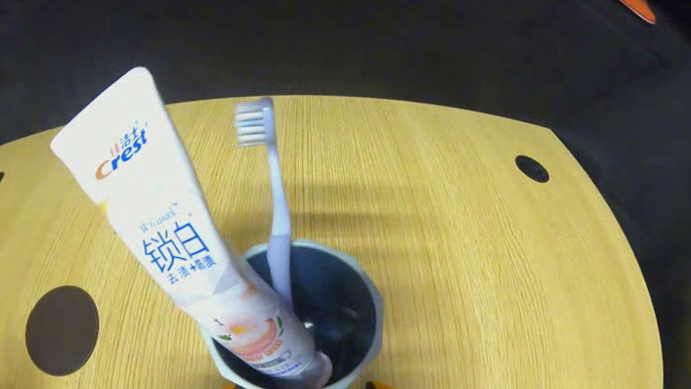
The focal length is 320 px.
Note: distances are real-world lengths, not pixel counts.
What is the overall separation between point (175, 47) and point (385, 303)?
367mm

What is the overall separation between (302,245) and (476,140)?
0.335 metres

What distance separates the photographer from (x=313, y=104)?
38.8cm

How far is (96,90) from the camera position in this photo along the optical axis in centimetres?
30.3

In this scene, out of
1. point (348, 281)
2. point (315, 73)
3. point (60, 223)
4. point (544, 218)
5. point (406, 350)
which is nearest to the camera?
point (348, 281)

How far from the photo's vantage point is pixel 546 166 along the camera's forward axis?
37.6 centimetres

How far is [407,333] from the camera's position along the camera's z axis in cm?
19.9

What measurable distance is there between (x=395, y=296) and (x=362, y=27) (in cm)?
30.3

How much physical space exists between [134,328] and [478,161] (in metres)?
0.393

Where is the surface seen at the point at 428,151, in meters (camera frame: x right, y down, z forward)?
(0.095, -0.059, 0.348)

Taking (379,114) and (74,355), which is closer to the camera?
(74,355)

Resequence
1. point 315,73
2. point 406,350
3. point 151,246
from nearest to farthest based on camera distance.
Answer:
1. point 151,246
2. point 406,350
3. point 315,73

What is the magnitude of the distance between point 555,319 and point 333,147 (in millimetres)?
294

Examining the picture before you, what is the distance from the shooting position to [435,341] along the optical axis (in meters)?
0.197

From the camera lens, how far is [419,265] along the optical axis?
241 mm

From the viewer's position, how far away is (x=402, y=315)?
8.23 inches

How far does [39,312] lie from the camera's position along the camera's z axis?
154mm

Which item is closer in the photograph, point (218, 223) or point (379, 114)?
point (218, 223)

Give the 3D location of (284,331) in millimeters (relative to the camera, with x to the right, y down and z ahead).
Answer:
(-21, 55, 99)

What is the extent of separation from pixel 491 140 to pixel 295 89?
0.265 m

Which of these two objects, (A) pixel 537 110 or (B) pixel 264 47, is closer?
(B) pixel 264 47

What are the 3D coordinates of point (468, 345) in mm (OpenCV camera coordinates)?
(98, 121, 196)

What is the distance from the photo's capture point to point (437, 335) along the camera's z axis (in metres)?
0.200
